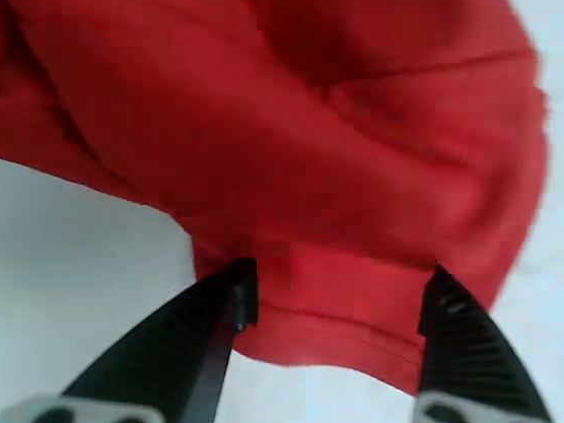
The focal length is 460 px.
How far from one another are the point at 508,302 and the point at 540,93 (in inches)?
2.84

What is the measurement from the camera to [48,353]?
0.538 ft

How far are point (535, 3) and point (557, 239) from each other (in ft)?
0.25

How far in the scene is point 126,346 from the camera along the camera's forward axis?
0.305ft

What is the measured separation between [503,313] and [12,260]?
0.17 m

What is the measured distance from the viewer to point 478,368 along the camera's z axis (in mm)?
88

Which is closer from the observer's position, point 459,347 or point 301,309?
point 459,347

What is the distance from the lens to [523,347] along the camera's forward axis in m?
0.17

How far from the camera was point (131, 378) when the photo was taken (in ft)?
0.28

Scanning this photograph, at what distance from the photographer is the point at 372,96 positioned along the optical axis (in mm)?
132

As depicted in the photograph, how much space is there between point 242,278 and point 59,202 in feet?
0.23

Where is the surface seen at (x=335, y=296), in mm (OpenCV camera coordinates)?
(17, 28, 150)

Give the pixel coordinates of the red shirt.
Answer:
(253, 117)

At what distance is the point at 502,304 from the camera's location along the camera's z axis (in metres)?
0.16

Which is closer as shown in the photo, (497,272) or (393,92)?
(393,92)

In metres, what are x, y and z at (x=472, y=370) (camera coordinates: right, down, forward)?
(0.036, 0.030, 0.087)

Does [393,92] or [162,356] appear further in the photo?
[393,92]

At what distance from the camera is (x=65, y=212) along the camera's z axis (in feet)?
0.49
